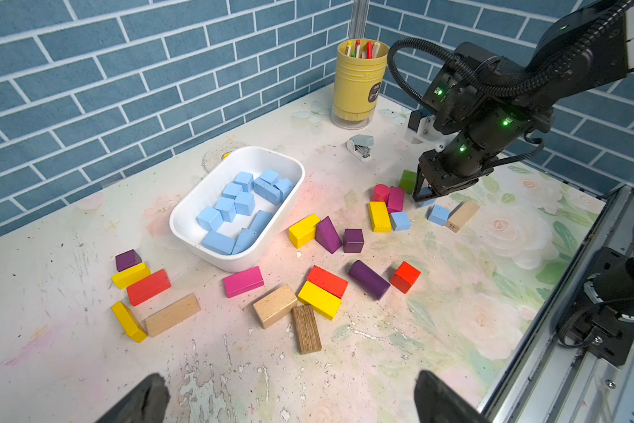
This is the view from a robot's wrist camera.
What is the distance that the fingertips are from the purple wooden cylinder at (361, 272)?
Around 31 centimeters to the purple wooden cylinder at (361, 272).

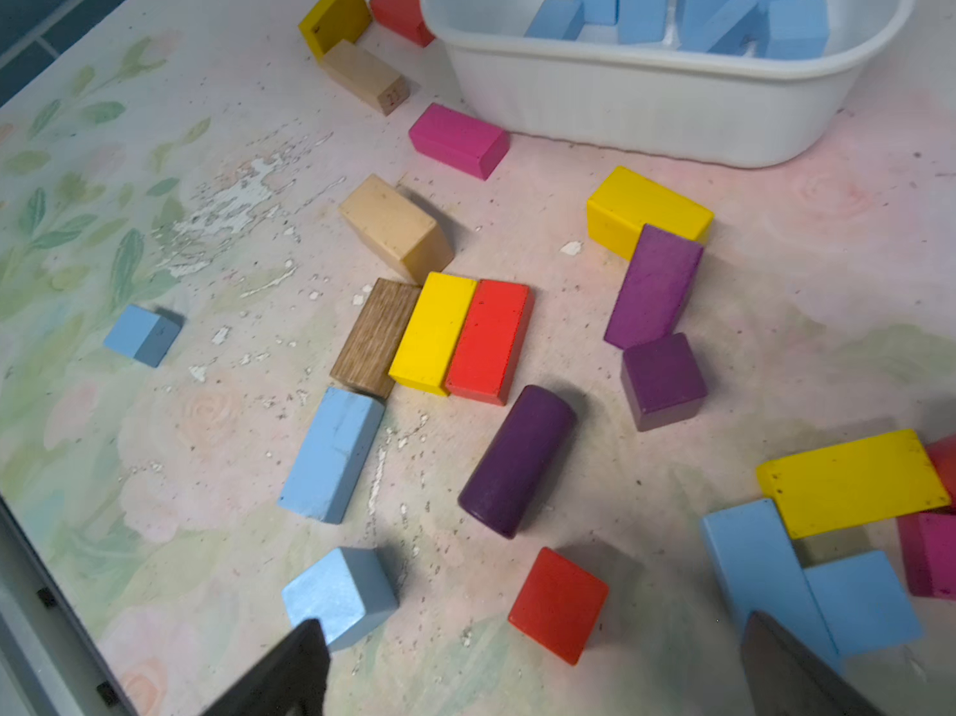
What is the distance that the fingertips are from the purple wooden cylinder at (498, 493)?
Around 9 centimeters to the purple wooden cylinder at (498, 493).

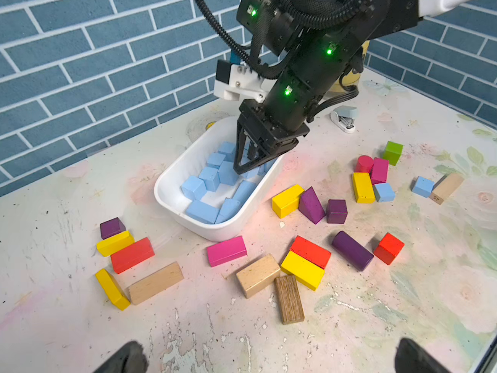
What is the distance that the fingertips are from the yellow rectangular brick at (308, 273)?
Around 29 centimeters to the yellow rectangular brick at (308, 273).

